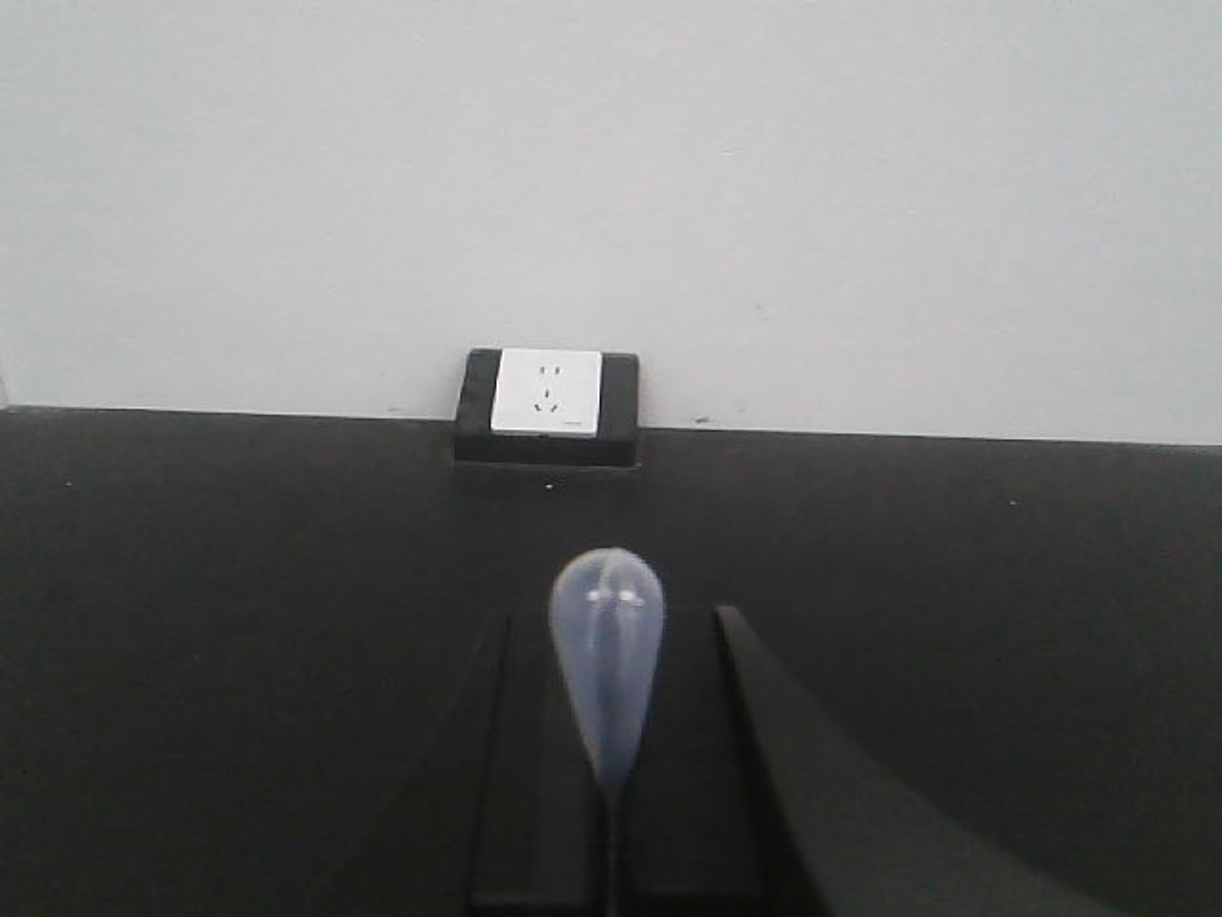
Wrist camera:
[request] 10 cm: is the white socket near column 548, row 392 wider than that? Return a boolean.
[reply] False
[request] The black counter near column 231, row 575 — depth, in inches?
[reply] Looks like 23.3 in.
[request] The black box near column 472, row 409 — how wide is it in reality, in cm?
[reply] I'd estimate 14.9 cm.
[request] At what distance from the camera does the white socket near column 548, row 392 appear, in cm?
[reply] Close to 77.8 cm.
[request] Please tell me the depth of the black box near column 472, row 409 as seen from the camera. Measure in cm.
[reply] I'd say 77.2 cm.
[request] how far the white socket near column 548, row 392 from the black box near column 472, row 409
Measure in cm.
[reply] Close to 6.4 cm.
